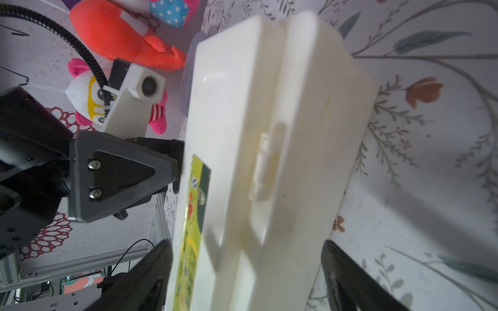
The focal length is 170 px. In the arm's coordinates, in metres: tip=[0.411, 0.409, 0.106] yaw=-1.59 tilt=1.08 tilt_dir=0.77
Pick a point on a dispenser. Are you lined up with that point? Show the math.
Dispenser: at (242, 107)
Going straight down, the gripper lands at: (247, 251)
Error right in the image: about 0.025 m (measured parallel to the ground, though from here the point appears left of the landing spot)
Error up in the image: about 0.063 m
Image right, in the arm's axes = (cos(yaw), sin(yaw)) = (cos(-1.59), sin(-1.59)) = (-0.019, -1.000)
Image up, in the arm's axes = (-sin(yaw), cos(yaw)) = (1.000, -0.019)
Move = error right * image right + error up * image up = 0.025 * (-0.019, -1.000) + 0.063 * (1.000, -0.019) = (0.063, -0.026) m
New position = tip + move = (0.411, 0.409) + (0.063, -0.026) = (0.474, 0.383) m
Length of the move = sqrt(0.063^2 + (-0.026)^2) = 0.068 m
Lined up (within 0.02 m)? 0.068 >= 0.02, so no
